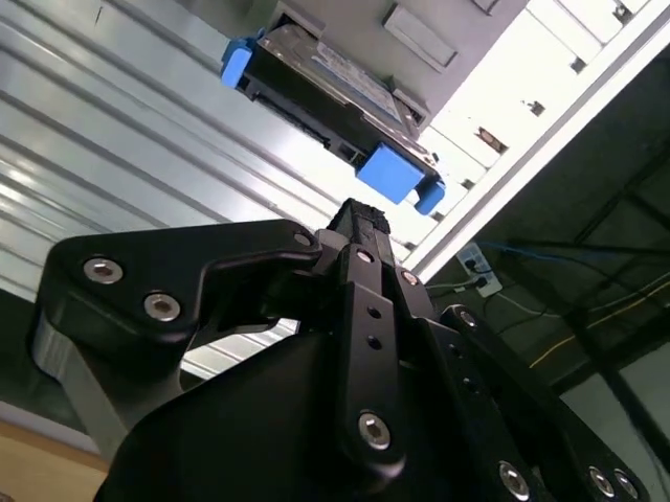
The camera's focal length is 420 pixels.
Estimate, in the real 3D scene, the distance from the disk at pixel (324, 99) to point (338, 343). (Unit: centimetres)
I'd say 12.8 centimetres.
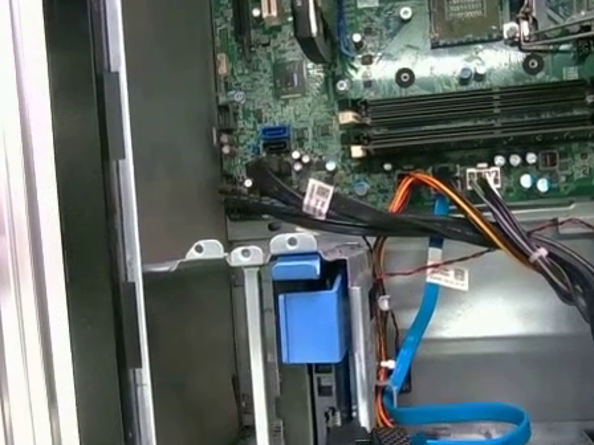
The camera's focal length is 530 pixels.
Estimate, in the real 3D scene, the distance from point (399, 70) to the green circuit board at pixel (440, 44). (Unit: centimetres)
I'd say 2.9 centimetres.
